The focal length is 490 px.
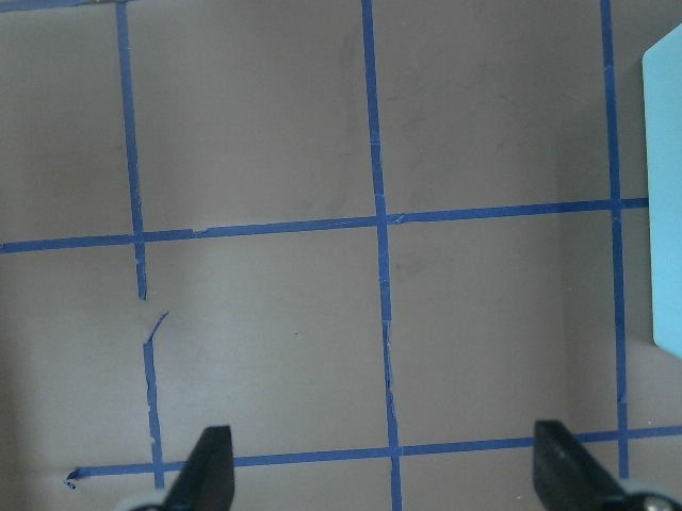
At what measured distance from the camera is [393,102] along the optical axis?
19.37 inches

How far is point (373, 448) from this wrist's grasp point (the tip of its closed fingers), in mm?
384

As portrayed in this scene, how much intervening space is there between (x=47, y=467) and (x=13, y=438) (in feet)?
0.155

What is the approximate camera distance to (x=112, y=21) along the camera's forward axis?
0.485 m

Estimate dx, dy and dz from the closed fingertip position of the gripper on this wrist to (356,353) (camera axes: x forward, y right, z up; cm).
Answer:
(34.8, -0.2, -4.5)

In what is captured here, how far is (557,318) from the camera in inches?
19.94

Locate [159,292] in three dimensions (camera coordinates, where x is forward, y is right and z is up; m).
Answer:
(0.503, -0.192, -0.041)

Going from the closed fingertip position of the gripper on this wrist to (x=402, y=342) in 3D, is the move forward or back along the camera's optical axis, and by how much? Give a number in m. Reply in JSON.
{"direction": "forward", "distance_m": 0.348}

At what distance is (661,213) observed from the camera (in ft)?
1.580

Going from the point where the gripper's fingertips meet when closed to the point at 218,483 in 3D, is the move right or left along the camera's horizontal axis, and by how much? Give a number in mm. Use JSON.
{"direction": "left", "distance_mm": 45}

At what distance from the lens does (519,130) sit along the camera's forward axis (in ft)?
1.621

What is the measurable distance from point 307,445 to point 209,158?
313 mm

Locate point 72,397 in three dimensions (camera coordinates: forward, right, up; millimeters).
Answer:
(509, -285, -151)

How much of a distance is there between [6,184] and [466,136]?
46.5cm

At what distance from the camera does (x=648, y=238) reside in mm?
501

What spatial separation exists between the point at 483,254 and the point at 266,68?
0.941ft

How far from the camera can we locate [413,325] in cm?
50.6

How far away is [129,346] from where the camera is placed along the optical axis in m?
0.506

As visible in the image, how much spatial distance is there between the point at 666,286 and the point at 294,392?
1.264ft

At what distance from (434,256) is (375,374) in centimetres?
13.6

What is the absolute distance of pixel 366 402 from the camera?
1.677 feet

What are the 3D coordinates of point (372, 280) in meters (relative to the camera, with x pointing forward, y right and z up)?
(0.503, 0.025, -0.029)
